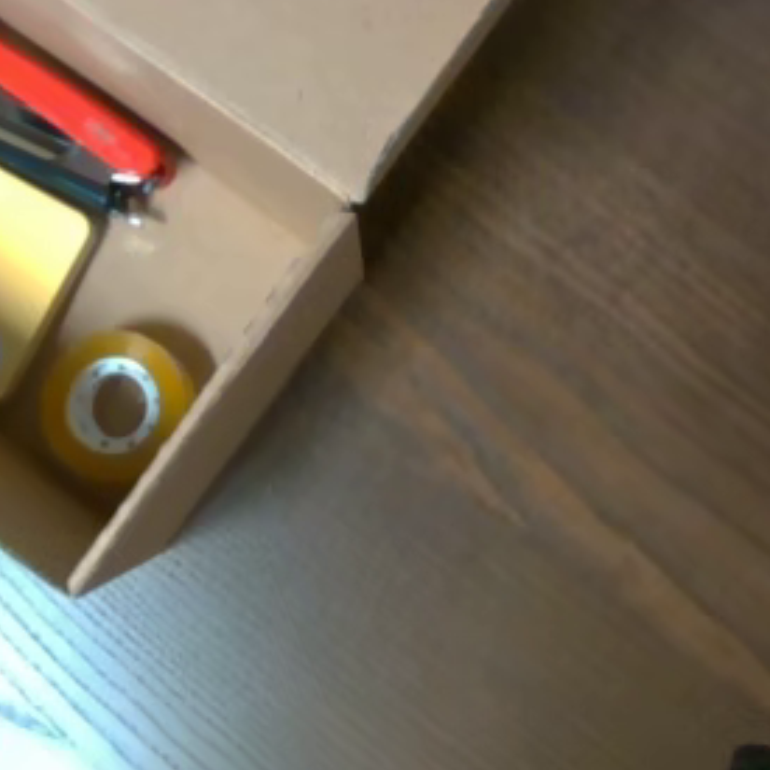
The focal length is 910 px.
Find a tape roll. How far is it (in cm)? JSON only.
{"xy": [107, 449], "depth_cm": 33.8}
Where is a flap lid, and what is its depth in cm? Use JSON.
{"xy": [323, 63], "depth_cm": 23.6}
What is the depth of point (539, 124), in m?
0.326
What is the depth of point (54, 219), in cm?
34.0
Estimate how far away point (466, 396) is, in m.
0.336
